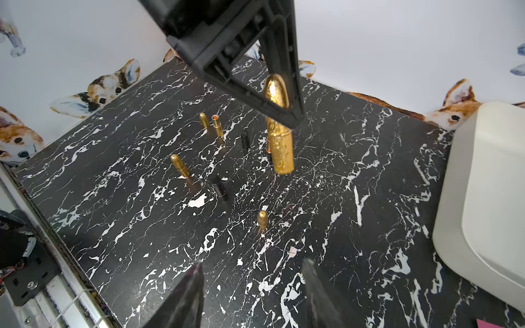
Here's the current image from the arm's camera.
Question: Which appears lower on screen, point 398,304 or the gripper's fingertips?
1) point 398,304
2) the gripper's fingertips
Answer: 1

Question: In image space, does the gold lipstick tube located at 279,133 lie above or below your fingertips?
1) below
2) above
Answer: 2

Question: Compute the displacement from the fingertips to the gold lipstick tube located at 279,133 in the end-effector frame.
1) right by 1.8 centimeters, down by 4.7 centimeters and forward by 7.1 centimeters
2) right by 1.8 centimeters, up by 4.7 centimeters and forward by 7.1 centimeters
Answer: 2

